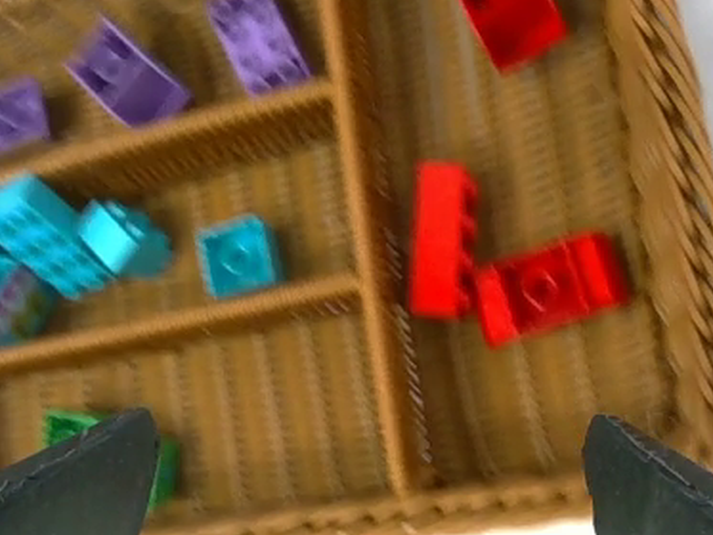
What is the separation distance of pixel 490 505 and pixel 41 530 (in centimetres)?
19.9

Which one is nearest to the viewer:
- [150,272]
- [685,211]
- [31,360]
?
[685,211]

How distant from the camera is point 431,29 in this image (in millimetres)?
366

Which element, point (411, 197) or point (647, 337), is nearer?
point (647, 337)

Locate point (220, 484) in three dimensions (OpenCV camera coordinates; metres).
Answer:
(-0.067, 0.107, 0.366)

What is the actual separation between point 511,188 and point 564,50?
6.6 centimetres

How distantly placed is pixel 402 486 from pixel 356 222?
0.348ft

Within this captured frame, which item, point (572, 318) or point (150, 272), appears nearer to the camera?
point (572, 318)

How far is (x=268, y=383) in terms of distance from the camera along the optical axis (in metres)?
0.368

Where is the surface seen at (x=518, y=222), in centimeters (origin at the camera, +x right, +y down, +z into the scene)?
(7.2, -2.0, 33.4)

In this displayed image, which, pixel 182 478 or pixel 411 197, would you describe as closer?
pixel 411 197

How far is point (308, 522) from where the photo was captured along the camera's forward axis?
0.964 ft

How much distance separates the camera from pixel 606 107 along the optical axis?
32.8cm

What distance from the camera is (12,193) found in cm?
36.7

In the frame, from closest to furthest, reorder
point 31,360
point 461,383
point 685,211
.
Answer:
1. point 685,211
2. point 461,383
3. point 31,360

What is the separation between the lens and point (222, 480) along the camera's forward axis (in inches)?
14.42

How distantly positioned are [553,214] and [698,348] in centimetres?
9.7

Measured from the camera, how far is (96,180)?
1.254 ft

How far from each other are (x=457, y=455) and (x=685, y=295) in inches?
4.76

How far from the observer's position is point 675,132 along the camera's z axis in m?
0.271

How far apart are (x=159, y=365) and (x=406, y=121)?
17.5 centimetres

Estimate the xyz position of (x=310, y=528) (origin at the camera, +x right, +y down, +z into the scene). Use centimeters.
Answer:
(-1.8, 10.5, 29.4)

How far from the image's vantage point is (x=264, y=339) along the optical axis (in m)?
0.373
